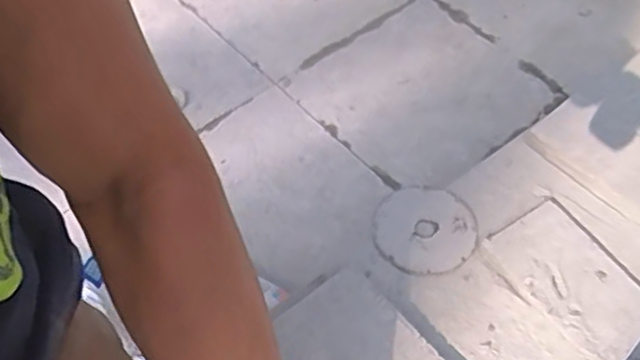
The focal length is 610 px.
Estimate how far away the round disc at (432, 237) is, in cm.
62.3
